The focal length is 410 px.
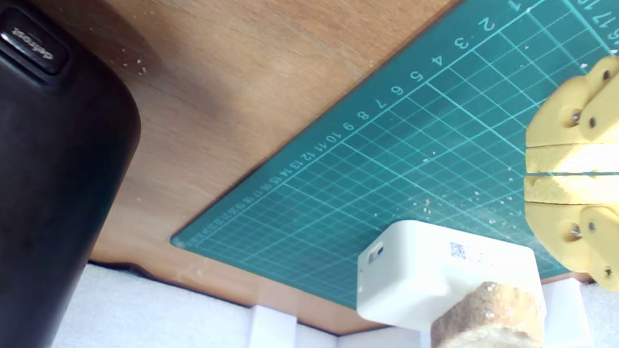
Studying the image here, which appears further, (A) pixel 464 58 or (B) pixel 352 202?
(B) pixel 352 202

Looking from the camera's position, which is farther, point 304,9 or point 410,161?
point 410,161

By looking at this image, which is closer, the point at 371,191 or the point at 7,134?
the point at 7,134

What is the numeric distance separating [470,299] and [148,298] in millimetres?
392

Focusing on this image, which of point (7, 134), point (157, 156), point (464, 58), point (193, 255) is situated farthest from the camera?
point (193, 255)

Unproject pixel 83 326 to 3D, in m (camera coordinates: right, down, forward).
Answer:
(-0.259, 0.175, 0.467)

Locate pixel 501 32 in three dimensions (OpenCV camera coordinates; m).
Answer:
(0.090, -0.067, 0.198)

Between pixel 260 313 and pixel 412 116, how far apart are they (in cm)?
43.9

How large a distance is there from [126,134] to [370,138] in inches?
5.78

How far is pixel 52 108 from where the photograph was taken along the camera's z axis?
169mm

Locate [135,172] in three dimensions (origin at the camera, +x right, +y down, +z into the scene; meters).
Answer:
(-0.145, -0.001, 0.341)

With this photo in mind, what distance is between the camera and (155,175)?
34.1cm

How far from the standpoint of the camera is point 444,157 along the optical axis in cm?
27.7

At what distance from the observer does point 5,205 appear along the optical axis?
146 mm

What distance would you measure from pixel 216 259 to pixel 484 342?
0.283 m

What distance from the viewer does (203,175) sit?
1.097 feet

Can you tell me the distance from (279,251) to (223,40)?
0.263 meters

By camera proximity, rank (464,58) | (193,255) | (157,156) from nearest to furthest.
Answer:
(464,58) → (157,156) → (193,255)

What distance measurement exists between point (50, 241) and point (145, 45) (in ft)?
0.395

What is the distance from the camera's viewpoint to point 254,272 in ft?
1.618

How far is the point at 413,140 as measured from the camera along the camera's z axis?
0.266 m

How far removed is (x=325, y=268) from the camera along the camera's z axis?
456 millimetres

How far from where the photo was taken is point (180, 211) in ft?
1.274
